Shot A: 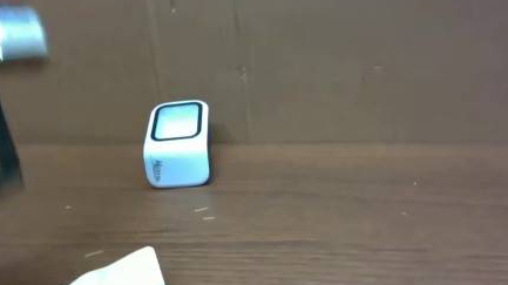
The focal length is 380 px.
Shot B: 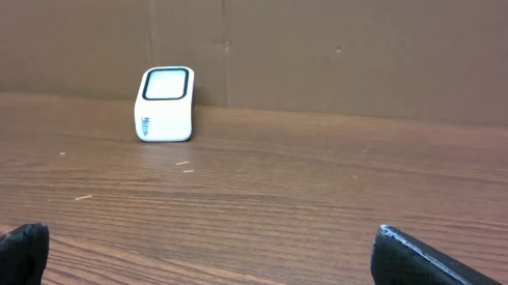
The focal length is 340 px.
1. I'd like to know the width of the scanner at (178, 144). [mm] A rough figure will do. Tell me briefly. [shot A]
To grasp the scanner at (178, 144), the gripper must open about 92 mm.
